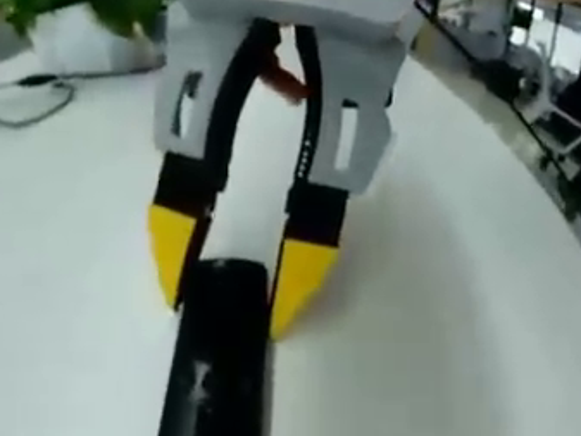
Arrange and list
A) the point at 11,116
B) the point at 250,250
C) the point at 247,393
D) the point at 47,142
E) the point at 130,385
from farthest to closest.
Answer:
the point at 11,116
the point at 47,142
the point at 250,250
the point at 130,385
the point at 247,393

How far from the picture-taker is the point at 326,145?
0.458ft

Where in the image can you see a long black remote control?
[212, 385]

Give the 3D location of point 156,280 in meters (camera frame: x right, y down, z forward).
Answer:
(-0.074, 0.033, 0.189)

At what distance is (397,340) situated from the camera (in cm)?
17.9

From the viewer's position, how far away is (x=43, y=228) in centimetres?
21.4

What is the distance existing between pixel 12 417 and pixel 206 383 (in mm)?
101

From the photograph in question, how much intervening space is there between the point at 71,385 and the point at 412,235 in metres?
0.230

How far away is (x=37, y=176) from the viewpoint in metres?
0.266

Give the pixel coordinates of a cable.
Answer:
(37, 81)

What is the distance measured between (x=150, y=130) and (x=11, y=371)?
27.1 centimetres

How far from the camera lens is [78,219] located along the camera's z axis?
22.4 cm

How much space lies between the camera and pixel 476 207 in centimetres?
29.4

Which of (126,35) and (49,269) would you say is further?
(126,35)

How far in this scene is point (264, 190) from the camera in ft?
0.878

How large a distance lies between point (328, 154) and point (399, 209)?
14.8cm

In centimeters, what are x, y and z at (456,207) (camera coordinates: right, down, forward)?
(14.1, -1.5, 28.7)

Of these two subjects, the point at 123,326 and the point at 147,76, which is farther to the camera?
the point at 147,76

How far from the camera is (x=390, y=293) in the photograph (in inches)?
8.03
